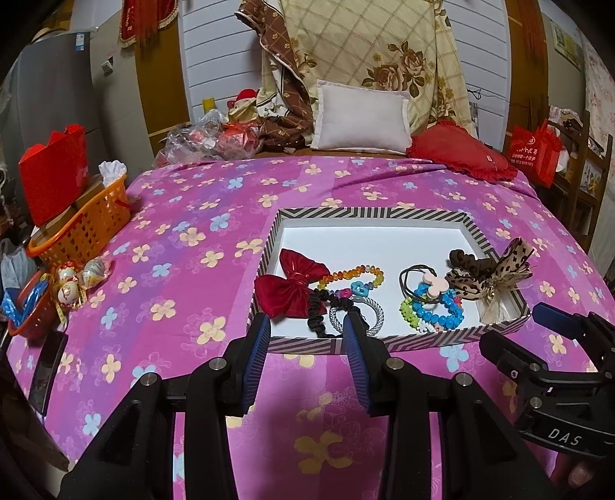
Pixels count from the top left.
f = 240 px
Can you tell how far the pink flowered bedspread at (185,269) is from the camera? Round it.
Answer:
13 in
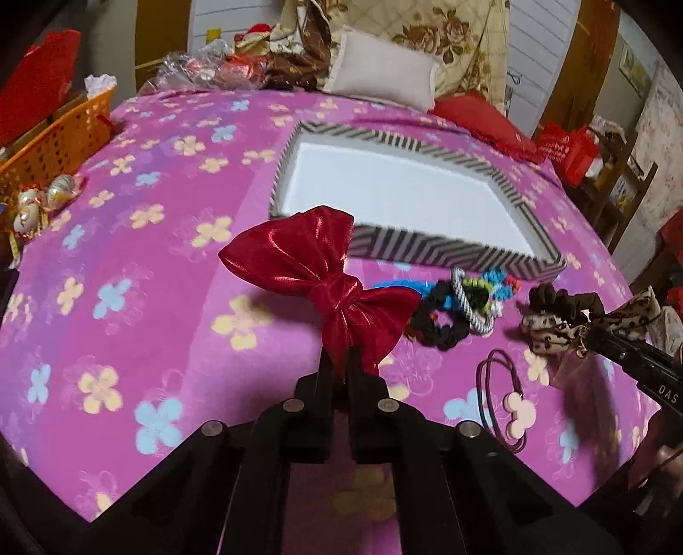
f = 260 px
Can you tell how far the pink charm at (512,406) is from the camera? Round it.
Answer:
6 in
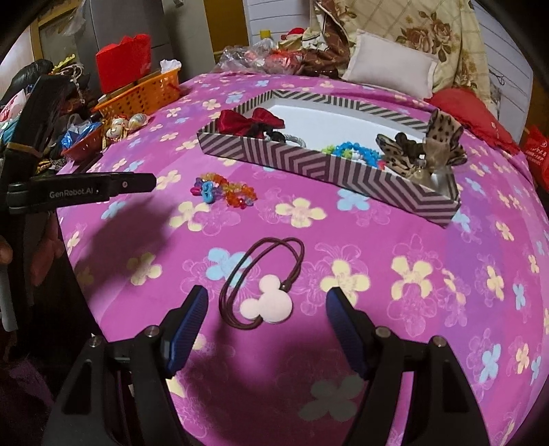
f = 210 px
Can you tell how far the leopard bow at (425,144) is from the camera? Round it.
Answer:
6 in
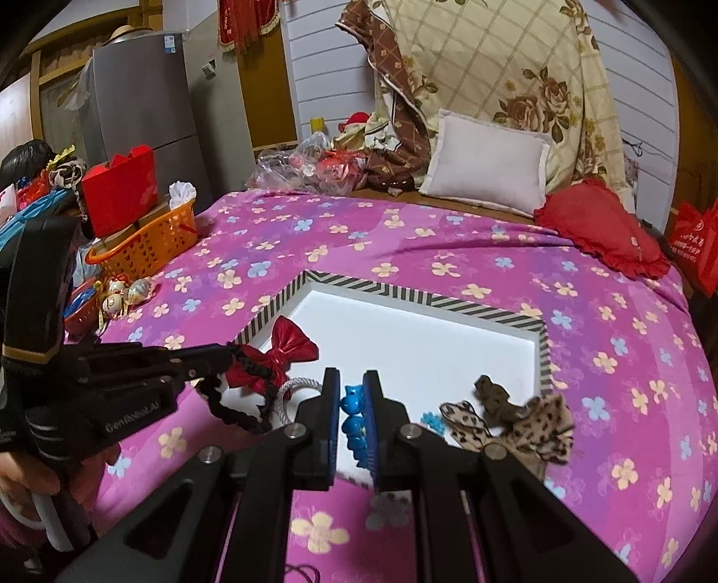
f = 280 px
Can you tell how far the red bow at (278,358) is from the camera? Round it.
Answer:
11 in
